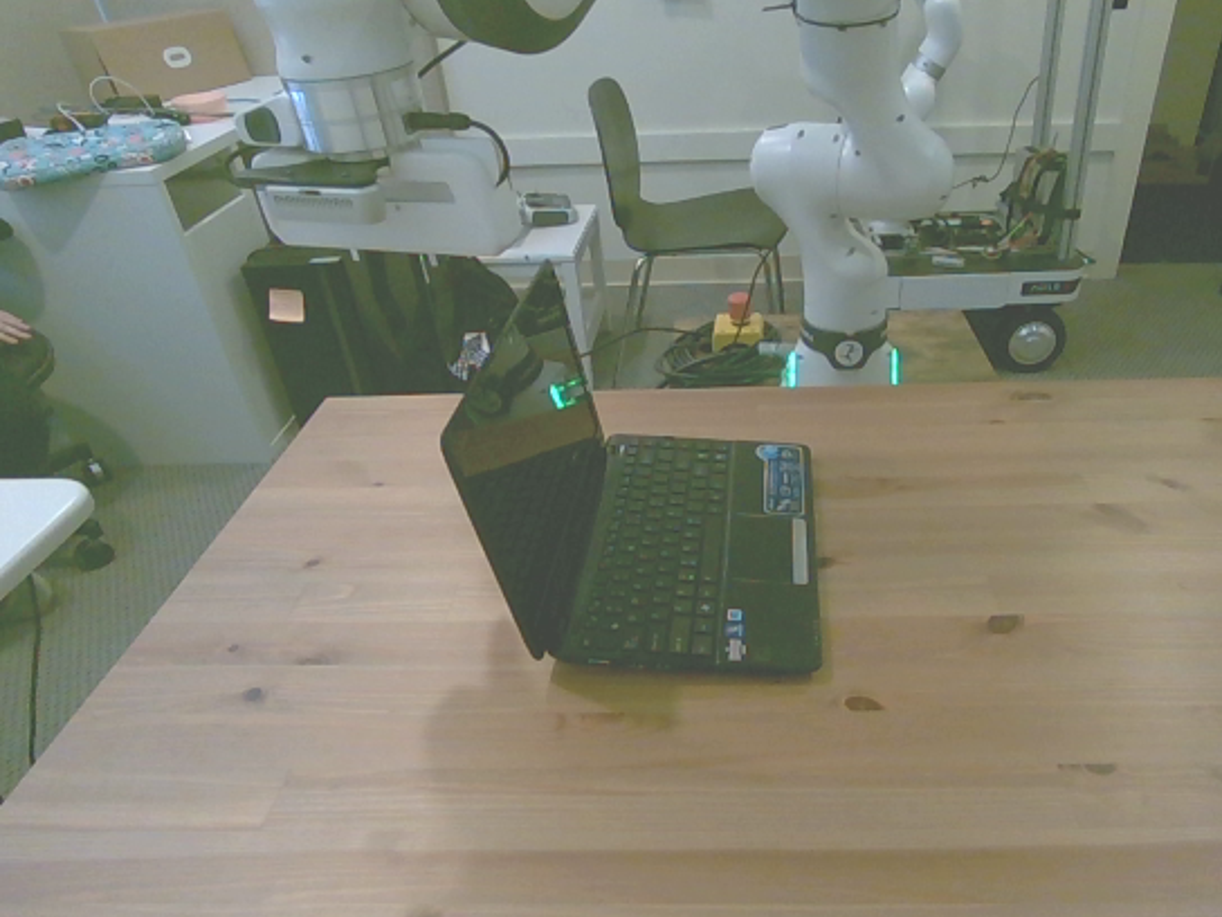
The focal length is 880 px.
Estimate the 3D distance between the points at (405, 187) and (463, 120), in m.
0.07
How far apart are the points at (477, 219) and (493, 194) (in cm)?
2.0
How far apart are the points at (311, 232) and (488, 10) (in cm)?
23.1
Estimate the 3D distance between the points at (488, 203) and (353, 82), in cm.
10.8
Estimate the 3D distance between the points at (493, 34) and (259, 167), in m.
0.21
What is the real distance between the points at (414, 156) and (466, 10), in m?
0.10
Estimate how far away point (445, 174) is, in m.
0.60
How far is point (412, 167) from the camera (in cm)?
60.4
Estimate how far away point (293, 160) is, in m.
0.62
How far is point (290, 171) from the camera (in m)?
0.64
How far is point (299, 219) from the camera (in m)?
0.66
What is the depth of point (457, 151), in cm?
58.8
